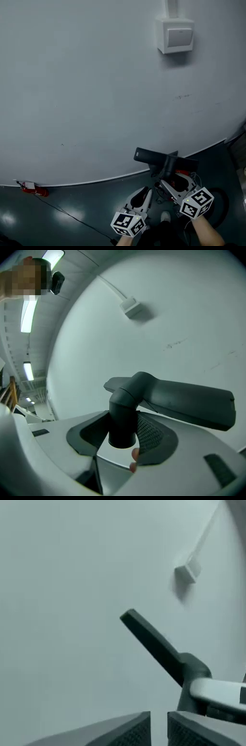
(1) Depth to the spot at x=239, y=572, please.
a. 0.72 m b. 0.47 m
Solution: a
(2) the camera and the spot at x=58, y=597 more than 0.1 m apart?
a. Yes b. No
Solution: a
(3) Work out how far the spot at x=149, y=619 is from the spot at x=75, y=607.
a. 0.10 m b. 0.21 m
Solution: b
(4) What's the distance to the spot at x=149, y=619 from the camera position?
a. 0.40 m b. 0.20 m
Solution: a
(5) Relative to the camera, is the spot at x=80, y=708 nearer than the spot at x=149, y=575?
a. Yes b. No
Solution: a
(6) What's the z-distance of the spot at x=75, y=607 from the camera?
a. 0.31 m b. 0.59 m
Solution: a
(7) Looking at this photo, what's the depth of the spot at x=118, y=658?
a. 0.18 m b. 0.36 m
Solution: b
